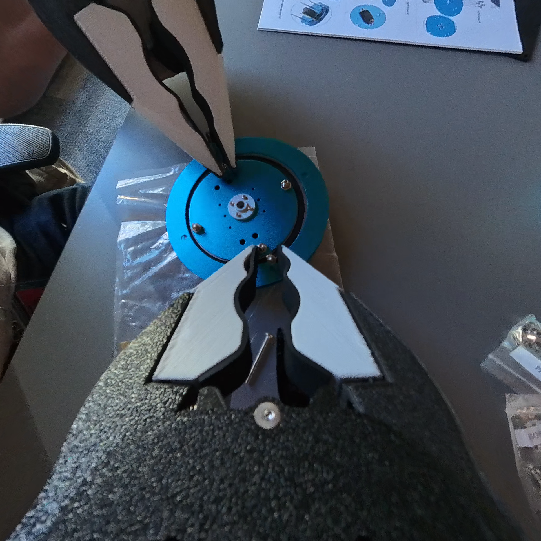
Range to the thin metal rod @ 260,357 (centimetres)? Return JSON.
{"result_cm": 16.4}
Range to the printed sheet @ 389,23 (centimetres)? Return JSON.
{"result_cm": 25.6}
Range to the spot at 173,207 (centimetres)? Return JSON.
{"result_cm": 17.0}
